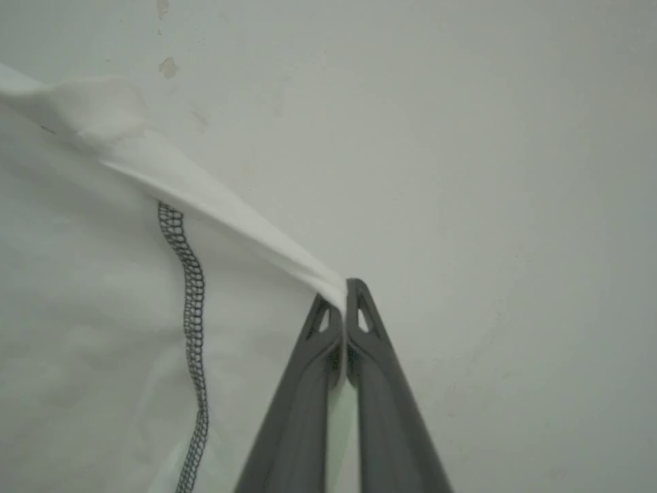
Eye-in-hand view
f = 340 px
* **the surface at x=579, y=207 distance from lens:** 0.30 m
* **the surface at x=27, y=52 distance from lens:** 0.33 m
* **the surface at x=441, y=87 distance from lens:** 0.31 m
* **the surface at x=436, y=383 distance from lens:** 0.29 m
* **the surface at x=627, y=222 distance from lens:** 0.29 m
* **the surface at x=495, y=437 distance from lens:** 0.29 m
